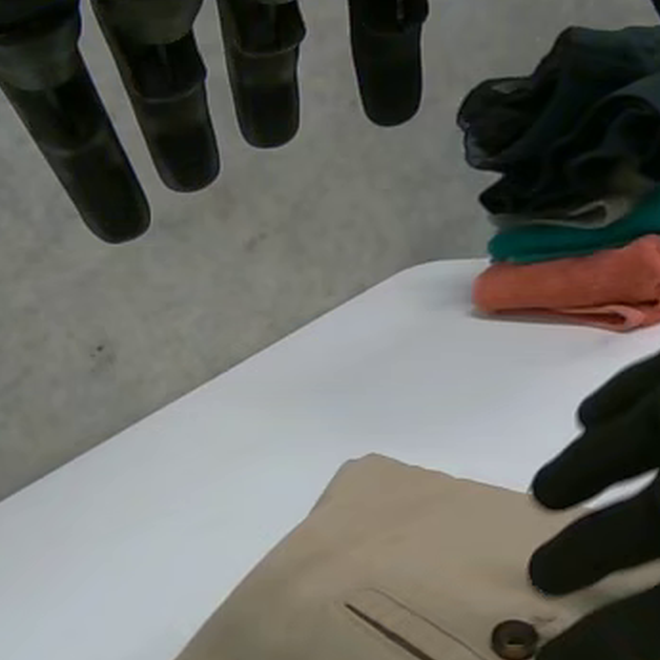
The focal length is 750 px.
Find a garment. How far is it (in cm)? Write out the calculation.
Pixel: (615, 98)
Edges: (565, 32), (607, 182)
Span in the image = sqrt((607 - 565)**2 + (182 - 32)**2) = 156 px
Physical span ~ 10.7 cm
Depth = focal length * physical span / span in the image = 750 * 10.7 / 156 = 51.4 cm
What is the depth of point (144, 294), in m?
0.707
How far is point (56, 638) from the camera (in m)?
0.410
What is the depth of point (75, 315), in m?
0.659
